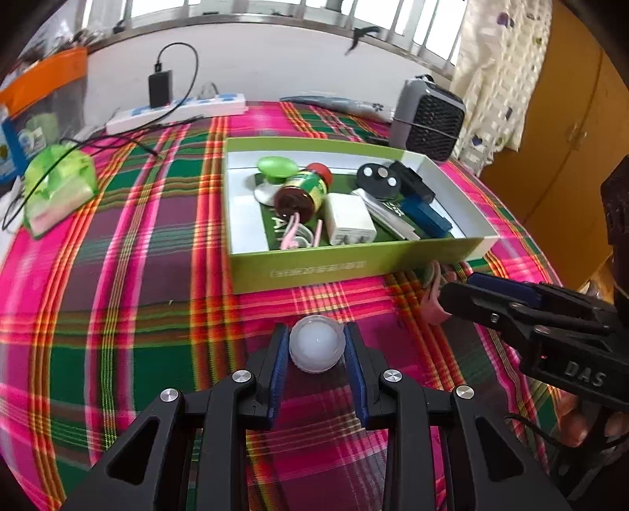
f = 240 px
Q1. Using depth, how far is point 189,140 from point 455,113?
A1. about 370 millimetres

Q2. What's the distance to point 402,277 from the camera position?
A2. about 172 millimetres

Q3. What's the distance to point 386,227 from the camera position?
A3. about 194 millimetres

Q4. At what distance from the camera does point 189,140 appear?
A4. about 248 millimetres

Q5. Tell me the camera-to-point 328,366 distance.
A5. about 108 millimetres

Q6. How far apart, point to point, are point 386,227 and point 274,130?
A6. about 225 millimetres

